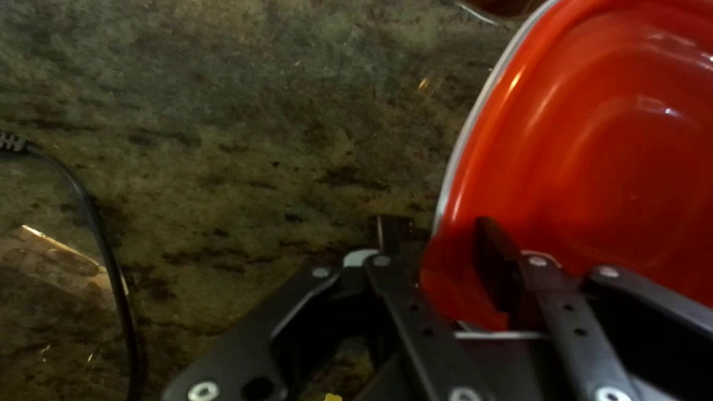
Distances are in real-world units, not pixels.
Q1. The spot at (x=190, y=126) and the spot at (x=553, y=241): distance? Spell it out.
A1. seven inches

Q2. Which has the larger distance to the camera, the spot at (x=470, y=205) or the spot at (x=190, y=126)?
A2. the spot at (x=190, y=126)

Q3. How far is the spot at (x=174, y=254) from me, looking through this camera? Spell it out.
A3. nine inches

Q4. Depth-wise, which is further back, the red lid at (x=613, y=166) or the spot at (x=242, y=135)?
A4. the spot at (x=242, y=135)

